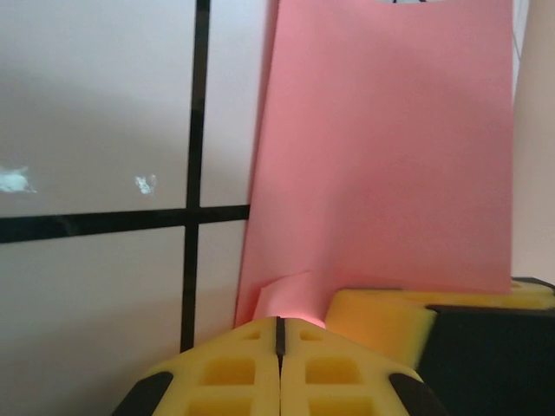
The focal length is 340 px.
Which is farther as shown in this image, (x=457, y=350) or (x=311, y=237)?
(x=311, y=237)

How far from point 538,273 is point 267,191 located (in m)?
0.615

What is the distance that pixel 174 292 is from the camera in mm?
77

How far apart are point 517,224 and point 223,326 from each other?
1.991ft

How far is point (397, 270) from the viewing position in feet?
0.360

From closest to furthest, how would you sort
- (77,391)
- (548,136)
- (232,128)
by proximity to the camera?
(77,391) < (232,128) < (548,136)

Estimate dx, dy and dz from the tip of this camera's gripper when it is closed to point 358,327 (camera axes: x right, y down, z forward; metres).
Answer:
(0.023, 0.001, 0.008)

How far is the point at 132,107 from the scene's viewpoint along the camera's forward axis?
6.4 cm

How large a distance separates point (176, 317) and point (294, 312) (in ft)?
0.127

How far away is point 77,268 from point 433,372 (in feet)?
0.266

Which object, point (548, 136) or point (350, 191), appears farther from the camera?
point (548, 136)

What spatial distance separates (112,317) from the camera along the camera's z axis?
0.218ft

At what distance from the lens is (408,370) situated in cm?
6.5

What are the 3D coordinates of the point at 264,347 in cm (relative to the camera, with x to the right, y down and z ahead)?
(-0.2, 3.0, 7.4)

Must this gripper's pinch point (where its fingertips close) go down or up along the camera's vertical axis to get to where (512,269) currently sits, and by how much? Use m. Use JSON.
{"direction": "down", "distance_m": 0.064}

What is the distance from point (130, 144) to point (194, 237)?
26mm

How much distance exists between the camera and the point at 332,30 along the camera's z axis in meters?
0.101

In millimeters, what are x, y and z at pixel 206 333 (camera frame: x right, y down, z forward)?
(-18, 31, 87)

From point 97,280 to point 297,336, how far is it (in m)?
0.044

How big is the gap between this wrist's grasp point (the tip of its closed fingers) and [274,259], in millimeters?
21

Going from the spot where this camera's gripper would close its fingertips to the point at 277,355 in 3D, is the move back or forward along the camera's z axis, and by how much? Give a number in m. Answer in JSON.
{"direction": "back", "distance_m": 0.023}

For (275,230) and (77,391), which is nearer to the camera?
(77,391)

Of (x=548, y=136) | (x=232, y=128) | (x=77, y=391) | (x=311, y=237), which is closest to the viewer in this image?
(x=77, y=391)

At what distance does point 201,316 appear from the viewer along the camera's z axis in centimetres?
8.4

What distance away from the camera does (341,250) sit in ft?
0.360

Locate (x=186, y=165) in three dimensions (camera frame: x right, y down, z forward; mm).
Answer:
(-20, -10, 75)

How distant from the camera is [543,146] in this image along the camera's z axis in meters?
0.522
